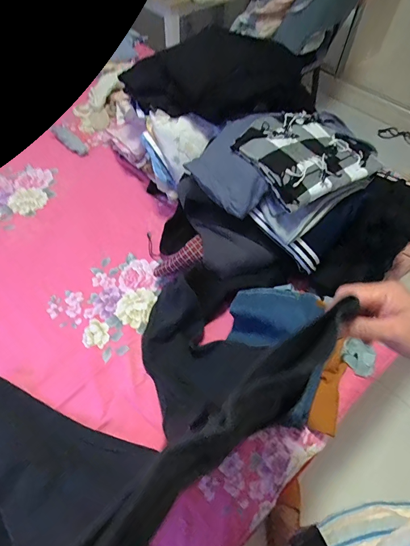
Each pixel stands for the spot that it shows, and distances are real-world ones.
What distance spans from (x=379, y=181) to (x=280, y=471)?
0.763m

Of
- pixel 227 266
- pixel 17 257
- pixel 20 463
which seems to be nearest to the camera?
pixel 20 463

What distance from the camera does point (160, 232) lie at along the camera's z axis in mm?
1060

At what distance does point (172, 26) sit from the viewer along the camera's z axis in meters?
1.613

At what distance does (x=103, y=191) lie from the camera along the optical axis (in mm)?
1199

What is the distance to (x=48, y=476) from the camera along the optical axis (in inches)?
26.06

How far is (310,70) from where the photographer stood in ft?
6.692

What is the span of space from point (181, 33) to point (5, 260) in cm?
130.8

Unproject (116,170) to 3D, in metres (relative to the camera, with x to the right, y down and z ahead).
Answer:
(-0.315, -0.364, 1.247)

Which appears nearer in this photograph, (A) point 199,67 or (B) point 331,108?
(A) point 199,67

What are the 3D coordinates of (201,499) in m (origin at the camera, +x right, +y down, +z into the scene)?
(-0.007, 0.432, 0.670)

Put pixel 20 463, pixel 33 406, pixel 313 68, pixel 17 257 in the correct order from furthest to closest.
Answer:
pixel 313 68 → pixel 17 257 → pixel 33 406 → pixel 20 463

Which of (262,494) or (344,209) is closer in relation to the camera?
(262,494)

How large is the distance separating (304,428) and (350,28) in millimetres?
2109

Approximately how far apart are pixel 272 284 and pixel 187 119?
500 millimetres

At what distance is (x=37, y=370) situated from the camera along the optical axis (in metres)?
0.802

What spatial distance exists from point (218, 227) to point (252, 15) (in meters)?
1.365

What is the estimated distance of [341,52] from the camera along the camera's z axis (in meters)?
2.028

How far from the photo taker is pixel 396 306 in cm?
35.4

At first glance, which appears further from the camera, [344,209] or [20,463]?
[344,209]

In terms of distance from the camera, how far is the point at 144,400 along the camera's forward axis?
78.5 centimetres

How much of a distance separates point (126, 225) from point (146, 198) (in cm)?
11.6

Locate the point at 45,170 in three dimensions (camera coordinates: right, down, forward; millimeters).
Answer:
(-562, -361, 1236)
